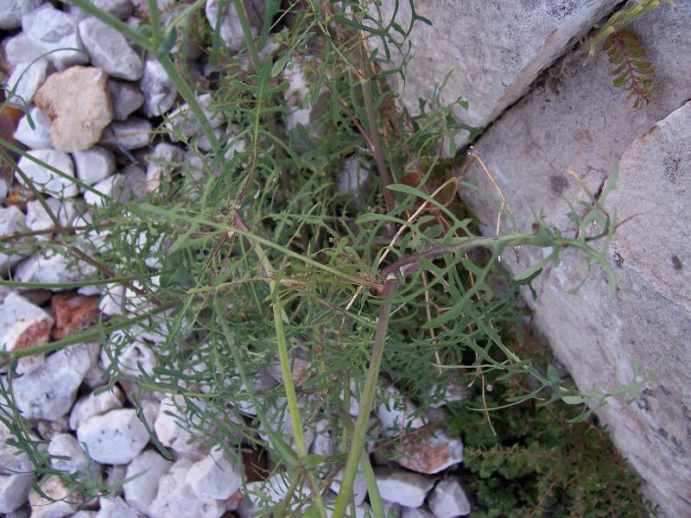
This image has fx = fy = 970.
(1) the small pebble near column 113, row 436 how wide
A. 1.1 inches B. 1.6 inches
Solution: A
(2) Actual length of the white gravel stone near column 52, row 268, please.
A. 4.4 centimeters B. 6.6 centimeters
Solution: A
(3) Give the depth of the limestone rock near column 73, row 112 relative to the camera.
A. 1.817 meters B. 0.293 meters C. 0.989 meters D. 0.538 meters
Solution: D
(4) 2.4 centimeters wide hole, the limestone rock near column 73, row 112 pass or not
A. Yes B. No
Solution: B
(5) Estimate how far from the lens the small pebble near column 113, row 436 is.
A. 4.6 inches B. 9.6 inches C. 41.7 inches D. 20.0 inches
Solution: D
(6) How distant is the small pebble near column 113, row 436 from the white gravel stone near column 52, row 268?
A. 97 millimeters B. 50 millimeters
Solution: A
